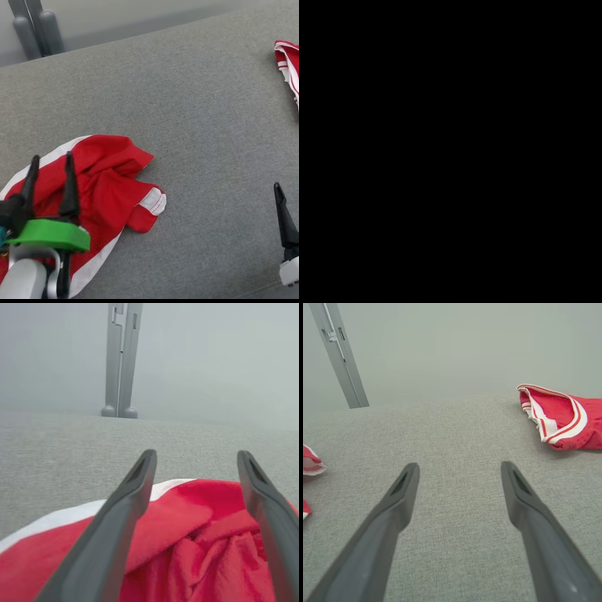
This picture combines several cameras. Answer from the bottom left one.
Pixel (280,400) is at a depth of 71.0 centimeters.
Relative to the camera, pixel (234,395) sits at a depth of 67.6 centimeters.
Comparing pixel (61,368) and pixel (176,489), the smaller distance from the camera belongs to pixel (176,489).
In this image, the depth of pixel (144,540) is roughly 12.9 centimeters.
